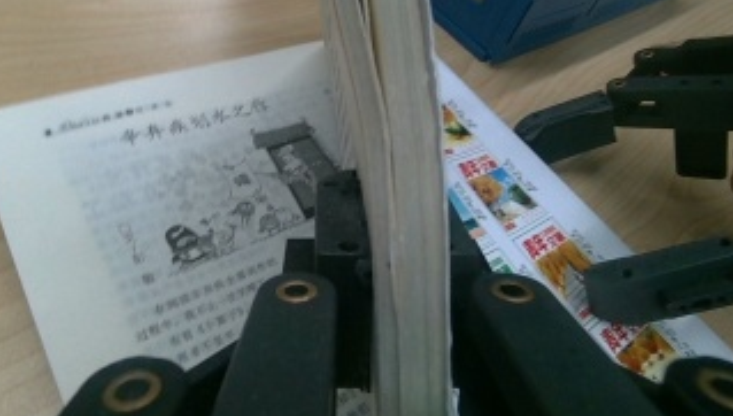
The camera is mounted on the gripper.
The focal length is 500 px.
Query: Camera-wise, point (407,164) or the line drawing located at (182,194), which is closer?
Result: point (407,164)
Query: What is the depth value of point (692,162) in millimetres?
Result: approximately 225 millimetres
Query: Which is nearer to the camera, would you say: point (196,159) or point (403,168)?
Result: point (403,168)
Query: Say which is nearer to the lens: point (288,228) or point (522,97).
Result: point (288,228)
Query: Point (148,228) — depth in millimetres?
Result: approximately 145 millimetres
